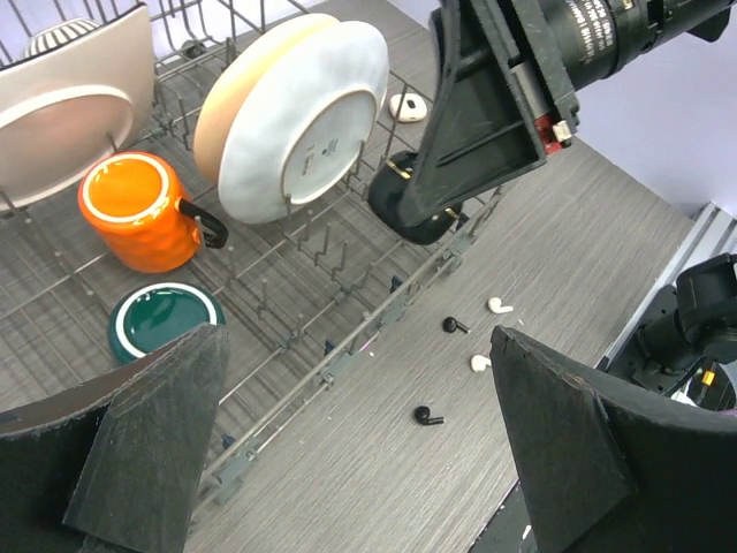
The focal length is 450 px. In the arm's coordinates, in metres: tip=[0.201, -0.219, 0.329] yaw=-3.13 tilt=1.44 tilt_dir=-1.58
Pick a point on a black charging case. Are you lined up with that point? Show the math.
Black charging case: at (424, 230)
Spot straight below the gripper: (308, 479)
Error right in the image ≈ 0.046 m
Error up in the image ≈ 0.095 m
Image right, in the arm's axes = (cos(yaw), sin(yaw)) = (cos(-3.13), sin(-3.13)) = (-1.000, -0.012)
Image up, in the arm's axes = (-sin(yaw), cos(yaw)) = (0.012, -1.000)
Move = error right · image right + error up · image up = 0.046 · (-1.000, -0.012) + 0.095 · (0.012, -1.000) = (-0.045, -0.096) m
Goal = tip + move = (0.201, -0.219) + (-0.045, -0.096) = (0.156, -0.315) m
Distance to move = √((-0.045)² + (-0.096)²) = 0.106 m
Lined up (within 0.02 m)? 0.106 ≥ 0.02, so no
